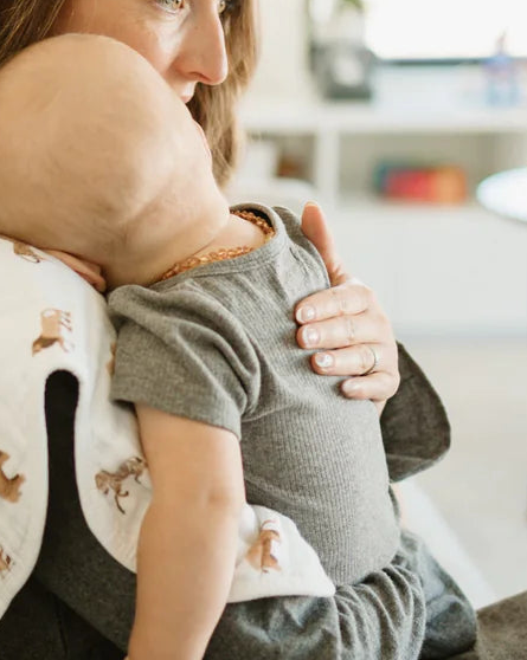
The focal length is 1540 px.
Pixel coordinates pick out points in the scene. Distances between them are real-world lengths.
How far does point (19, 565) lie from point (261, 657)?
0.16 meters

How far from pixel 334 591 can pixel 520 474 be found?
272 cm

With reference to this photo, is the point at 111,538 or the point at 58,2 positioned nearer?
the point at 111,538

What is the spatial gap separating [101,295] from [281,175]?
3.97 metres

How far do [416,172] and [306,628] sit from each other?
4.04 meters

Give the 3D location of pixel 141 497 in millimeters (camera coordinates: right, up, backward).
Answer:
(-74, -102, -929)

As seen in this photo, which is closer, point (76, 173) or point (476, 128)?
point (76, 173)

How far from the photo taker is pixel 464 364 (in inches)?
181

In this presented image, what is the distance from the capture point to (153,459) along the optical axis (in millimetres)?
927

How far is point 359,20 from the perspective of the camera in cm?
490

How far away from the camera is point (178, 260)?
106cm

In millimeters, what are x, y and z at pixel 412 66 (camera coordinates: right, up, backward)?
(488, 869, -5159)

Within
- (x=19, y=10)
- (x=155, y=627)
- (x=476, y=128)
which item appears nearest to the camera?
(x=155, y=627)

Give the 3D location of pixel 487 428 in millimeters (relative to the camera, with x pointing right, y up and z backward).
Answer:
(575, -256, -4042)

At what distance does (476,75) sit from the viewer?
16.9 ft

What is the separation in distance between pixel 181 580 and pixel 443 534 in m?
1.12

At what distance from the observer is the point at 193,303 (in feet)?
3.23

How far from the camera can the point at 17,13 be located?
1.13 meters

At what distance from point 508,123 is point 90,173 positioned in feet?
12.8

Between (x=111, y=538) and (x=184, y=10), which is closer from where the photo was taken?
(x=111, y=538)

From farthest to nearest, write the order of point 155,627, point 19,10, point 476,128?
1. point 476,128
2. point 19,10
3. point 155,627

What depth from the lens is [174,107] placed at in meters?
1.03

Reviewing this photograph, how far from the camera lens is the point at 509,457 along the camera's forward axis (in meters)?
3.83
